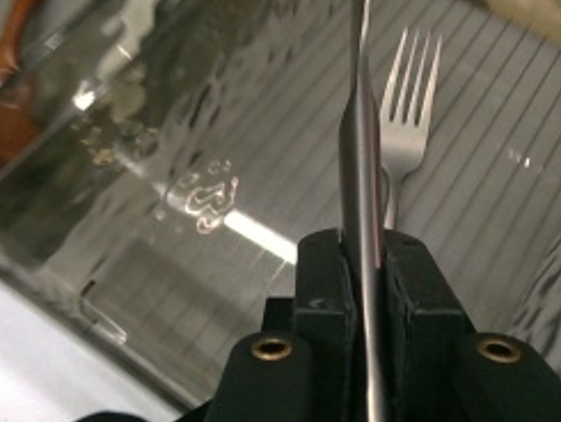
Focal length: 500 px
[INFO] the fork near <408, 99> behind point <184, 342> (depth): 4 cm
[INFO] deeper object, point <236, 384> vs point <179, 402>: point <179, 402>
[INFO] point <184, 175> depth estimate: 22 cm
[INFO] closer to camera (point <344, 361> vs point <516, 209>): point <344, 361>
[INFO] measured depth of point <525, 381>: 6 cm
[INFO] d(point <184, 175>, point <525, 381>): 18 cm
